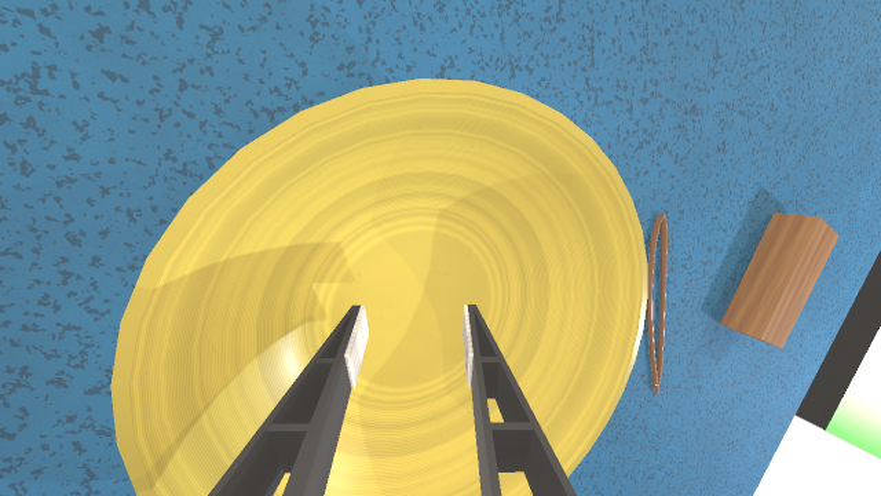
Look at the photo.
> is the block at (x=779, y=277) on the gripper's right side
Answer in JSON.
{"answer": true}
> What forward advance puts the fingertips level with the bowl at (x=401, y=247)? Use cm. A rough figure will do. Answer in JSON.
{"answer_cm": 2}
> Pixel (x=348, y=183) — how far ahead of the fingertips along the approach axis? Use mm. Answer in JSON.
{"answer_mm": 7}
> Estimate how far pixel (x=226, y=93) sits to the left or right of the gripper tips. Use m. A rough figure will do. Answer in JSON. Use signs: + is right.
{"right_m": -0.06}
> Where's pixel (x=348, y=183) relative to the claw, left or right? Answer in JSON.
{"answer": "left"}
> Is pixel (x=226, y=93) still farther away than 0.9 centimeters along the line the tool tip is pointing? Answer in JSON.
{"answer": true}
